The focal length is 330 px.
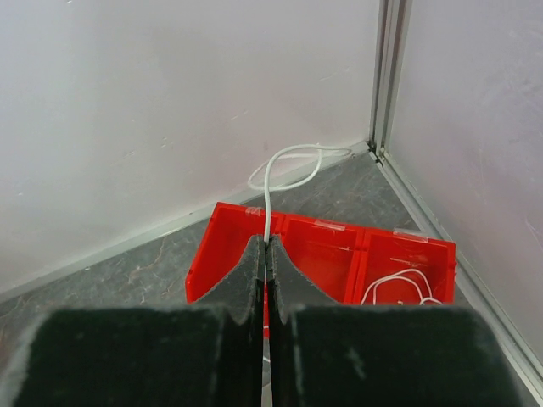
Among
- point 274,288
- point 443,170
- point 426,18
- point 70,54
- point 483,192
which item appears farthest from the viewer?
point 443,170

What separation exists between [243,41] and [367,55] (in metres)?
0.20

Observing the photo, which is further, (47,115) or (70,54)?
(47,115)

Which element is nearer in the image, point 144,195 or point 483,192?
point 483,192

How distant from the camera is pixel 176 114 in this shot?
0.47 m

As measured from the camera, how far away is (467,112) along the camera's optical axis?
401 millimetres

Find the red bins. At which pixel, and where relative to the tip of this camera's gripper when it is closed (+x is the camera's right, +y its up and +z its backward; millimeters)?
(322, 253), offset (90, -65, -401)

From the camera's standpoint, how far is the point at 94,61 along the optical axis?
37.8 cm

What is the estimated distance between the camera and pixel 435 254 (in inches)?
18.33

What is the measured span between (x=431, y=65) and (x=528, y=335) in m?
0.39

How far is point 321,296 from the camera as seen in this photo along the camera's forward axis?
8.3cm

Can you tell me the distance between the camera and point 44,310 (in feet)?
2.00

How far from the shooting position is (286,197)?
624mm

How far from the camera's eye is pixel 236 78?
1.509 feet

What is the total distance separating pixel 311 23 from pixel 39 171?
1.412ft

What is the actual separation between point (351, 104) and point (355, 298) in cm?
33.0

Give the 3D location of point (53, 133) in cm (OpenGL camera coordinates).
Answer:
(-28.4, 9.3, -43.1)

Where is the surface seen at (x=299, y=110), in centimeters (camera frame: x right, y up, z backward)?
(4.8, 15.4, -54.7)

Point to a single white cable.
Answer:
(271, 182)
